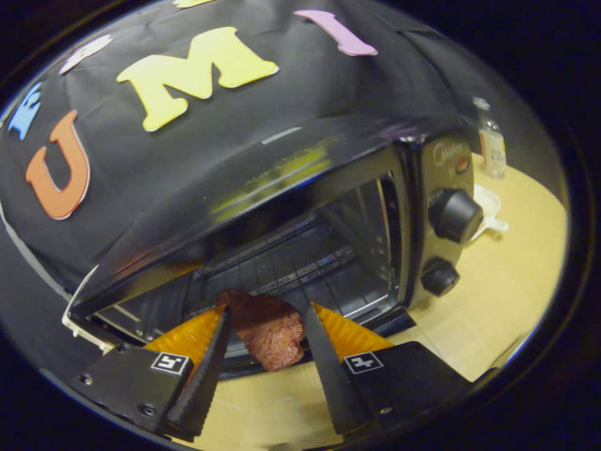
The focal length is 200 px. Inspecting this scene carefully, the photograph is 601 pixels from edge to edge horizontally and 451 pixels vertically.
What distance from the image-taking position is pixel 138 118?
282 millimetres

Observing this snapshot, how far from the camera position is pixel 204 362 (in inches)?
2.59

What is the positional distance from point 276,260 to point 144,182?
369 mm

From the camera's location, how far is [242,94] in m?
0.349

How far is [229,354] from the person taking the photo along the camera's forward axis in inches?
6.17

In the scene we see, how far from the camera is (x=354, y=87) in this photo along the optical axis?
41.0cm

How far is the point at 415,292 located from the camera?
0.475 ft

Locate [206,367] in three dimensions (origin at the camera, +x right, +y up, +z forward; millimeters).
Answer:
(-40, -77, 63)

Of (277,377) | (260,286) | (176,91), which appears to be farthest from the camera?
(176,91)

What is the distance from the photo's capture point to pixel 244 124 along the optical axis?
0.381m

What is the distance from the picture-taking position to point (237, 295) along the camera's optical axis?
0.179 m

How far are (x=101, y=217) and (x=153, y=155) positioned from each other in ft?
0.786

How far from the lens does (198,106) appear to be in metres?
0.330

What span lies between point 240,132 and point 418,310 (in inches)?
18.82

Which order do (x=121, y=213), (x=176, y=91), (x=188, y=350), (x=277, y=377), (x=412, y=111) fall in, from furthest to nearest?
(x=412, y=111) > (x=121, y=213) > (x=176, y=91) > (x=277, y=377) > (x=188, y=350)

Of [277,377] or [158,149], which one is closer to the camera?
[277,377]

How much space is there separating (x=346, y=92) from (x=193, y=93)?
0.384m

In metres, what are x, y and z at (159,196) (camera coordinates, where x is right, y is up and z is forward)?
(-0.316, 0.079, 0.371)

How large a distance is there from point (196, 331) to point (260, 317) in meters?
0.069

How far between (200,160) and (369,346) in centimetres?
45.5

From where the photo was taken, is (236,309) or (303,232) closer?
(236,309)

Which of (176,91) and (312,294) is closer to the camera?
(312,294)

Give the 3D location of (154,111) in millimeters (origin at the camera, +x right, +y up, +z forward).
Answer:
(-316, 307, 293)
